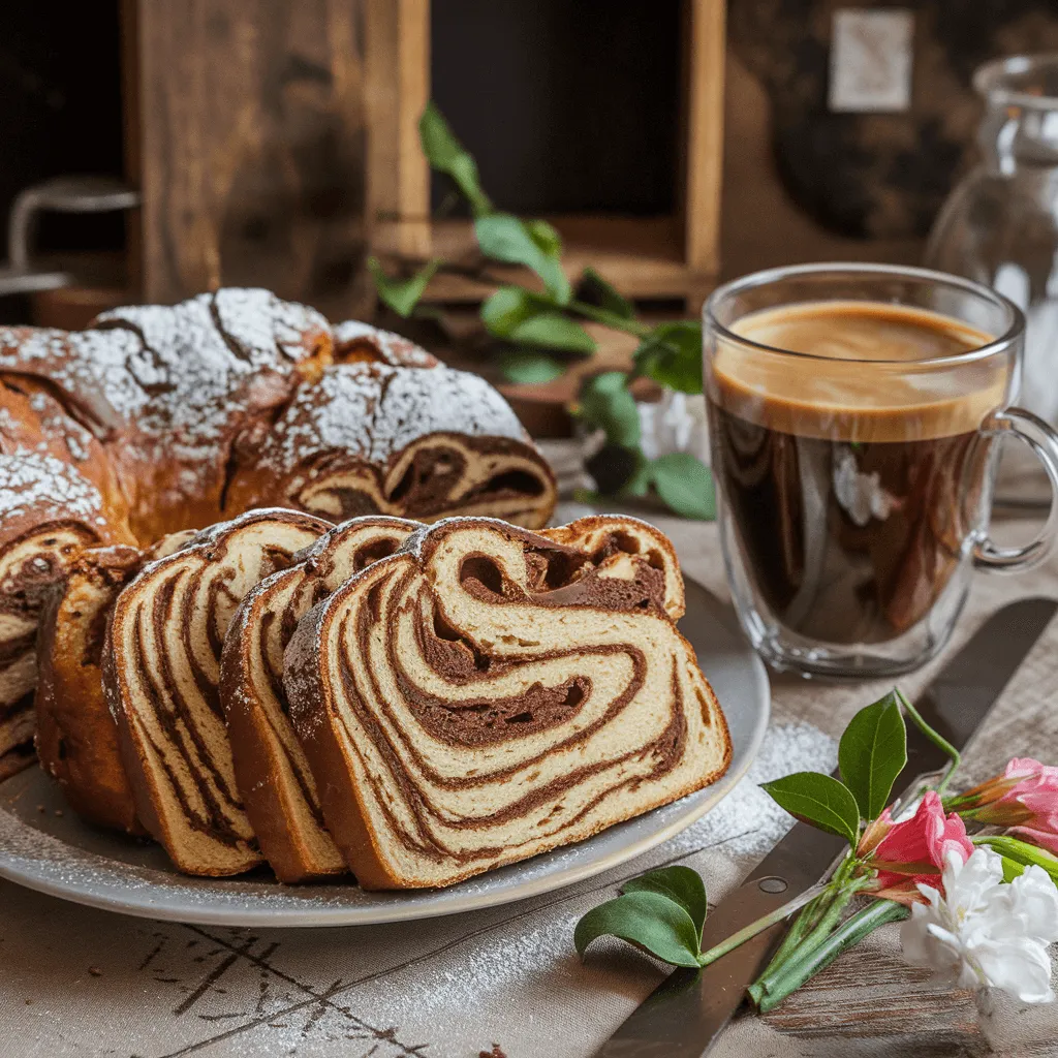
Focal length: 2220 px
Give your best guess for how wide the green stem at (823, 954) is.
0.5cm
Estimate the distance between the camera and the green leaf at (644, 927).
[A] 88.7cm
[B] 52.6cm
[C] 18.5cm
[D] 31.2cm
B
